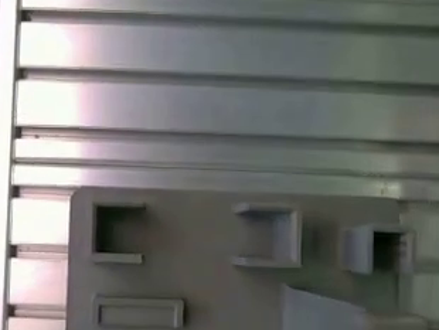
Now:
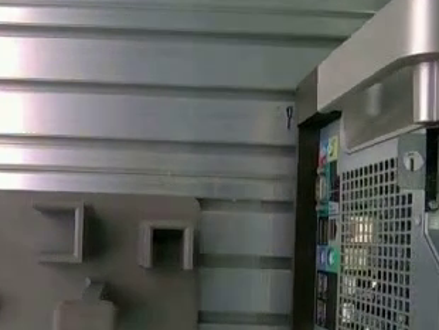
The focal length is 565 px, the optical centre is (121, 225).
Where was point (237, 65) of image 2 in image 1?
[435, 61]
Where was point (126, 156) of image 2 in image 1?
[320, 156]
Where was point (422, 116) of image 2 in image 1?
out of view
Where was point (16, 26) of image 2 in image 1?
[205, 18]
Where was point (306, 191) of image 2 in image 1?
out of view
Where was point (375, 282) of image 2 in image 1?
out of view
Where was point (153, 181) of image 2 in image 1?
[349, 183]
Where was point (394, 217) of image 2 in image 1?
out of view
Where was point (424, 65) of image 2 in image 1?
out of view
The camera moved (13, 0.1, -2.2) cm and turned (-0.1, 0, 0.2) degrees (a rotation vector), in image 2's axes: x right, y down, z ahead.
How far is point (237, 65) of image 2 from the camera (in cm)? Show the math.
Same point in image 1: (435, 61)
Lens distortion: small
With the camera's turn undone = (435, 61) rotated by (0.1, 0, -0.2) degrees = (435, 59)
Disparity in x = 435 - 237 = 198 px
Pixels from centre = 435 - 121 = 314 px
Depth = (focal length · move right - pixels from centre · move ahead) / disparity = (565 · 13 - 314 · (-2.2)) / 198 = (7345 - (-690.8)) / 198 = 8035.8 / 198 = 40.6 cm
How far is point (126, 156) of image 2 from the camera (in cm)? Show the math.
Same point in image 1: (320, 156)
Lens distortion: small
With the camera's turn undone = (320, 156) rotated by (0.1, 0, -0.2) degrees = (320, 154)
Disparity in x = 320 - 126 = 194 px
Pixels from centre = 320 - 121 = 199 px
Depth = (focal length · move right - pixels from centre · move ahead) / disparity = (565 · 13 - 199 · (-2.2)) / 194 = (7345 - (-437.8)) / 194 = 7782.8 / 194 = 40.1 cm
